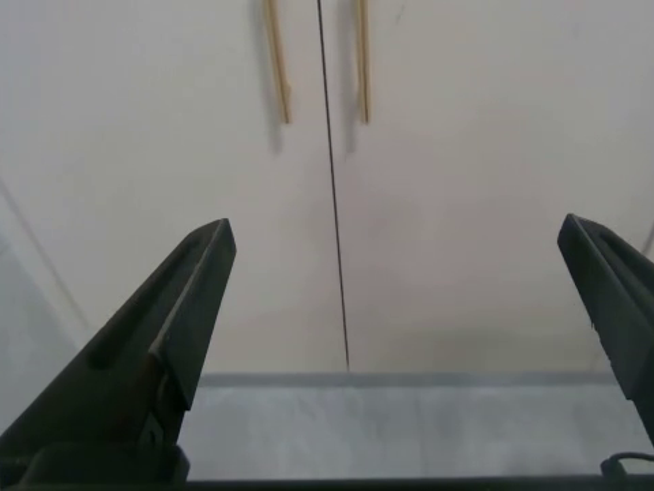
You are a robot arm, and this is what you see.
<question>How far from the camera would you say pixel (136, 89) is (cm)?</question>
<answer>About 45.6 cm</answer>
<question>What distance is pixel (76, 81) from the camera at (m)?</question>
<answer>About 0.455 m</answer>
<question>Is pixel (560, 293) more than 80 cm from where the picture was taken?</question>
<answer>No</answer>
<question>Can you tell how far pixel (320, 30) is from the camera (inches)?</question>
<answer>About 16.2 in</answer>
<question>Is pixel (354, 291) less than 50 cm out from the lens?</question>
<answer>No</answer>
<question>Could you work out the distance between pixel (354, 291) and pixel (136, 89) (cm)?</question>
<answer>About 35.7 cm</answer>
